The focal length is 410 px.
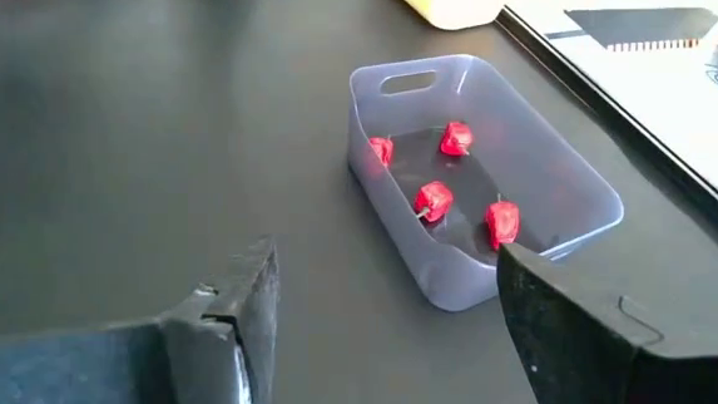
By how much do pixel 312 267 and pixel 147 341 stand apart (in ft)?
0.886

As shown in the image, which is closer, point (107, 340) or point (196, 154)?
point (107, 340)

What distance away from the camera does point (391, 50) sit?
1.682ft

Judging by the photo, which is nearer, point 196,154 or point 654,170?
point 196,154

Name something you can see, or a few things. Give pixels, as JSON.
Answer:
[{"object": "clear basket", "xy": [569, 187]}]

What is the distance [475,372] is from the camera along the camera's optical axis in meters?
0.277

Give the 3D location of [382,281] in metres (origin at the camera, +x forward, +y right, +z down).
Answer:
(0.309, 0.018, 0.060)

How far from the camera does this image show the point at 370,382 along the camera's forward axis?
0.862ft

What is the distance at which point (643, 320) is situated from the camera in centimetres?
6.3

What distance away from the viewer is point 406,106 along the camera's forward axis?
382mm

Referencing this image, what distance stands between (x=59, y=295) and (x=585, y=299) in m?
0.311

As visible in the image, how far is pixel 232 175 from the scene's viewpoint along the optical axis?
35.1 cm

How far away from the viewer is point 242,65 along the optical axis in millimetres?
448

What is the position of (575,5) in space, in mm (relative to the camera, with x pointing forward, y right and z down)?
(2916, 1593, -1439)

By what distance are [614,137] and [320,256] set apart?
1.260 ft

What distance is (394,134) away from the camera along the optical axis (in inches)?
15.92

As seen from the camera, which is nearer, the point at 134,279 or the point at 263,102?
the point at 134,279

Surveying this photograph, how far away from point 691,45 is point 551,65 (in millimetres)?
3431
